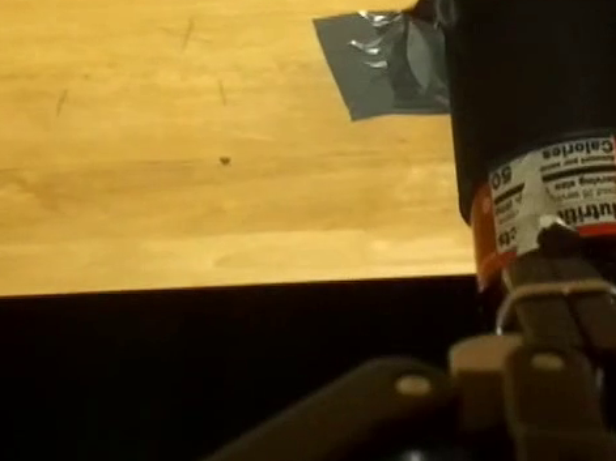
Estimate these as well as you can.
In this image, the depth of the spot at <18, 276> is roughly 52.4cm.
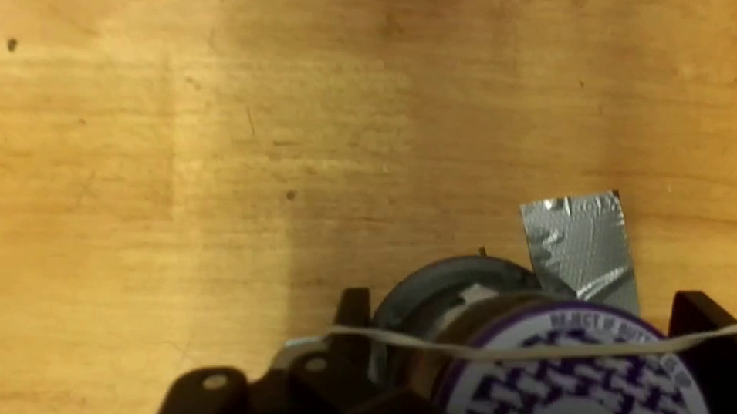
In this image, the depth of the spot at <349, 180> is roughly 26.0cm.
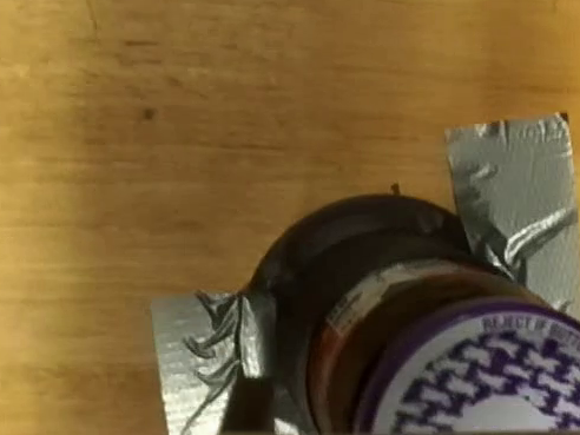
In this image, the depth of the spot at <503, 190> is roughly 31.8cm.
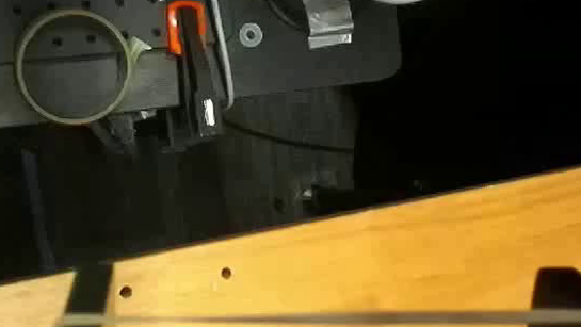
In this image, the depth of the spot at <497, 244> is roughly 68.0cm.
